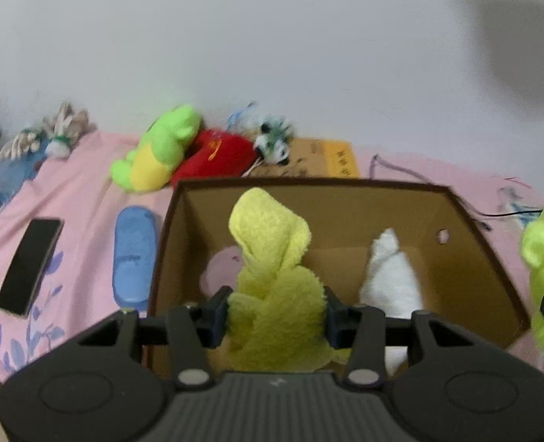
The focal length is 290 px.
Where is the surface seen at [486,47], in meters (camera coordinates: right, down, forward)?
(0.407, -0.334, 0.359)

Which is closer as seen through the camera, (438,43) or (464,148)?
(438,43)

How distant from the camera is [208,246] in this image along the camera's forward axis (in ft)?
1.125

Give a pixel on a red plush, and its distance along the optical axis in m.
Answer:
[218,155], 0.418 m

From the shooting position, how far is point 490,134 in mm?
493

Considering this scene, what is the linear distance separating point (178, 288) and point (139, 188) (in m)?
0.236

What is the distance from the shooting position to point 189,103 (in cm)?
50.2

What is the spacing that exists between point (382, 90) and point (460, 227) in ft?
0.987

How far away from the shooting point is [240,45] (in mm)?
422

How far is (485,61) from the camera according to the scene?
1.251 ft

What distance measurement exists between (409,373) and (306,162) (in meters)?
0.458

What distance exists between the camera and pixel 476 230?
26.5cm

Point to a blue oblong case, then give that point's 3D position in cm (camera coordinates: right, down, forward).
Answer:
(132,255), at (-16.3, 4.0, 30.9)

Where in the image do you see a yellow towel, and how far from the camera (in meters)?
[271,258], 0.144 meters

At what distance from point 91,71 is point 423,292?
689 millimetres

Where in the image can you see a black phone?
(29, 265)

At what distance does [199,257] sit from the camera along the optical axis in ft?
1.096

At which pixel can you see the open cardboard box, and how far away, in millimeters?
(477, 244), 263 millimeters

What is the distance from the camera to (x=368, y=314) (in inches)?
3.80

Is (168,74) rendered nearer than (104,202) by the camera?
No

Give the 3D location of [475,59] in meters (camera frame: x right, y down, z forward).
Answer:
(0.385, -0.310, 0.384)

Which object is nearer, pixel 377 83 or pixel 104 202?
pixel 104 202
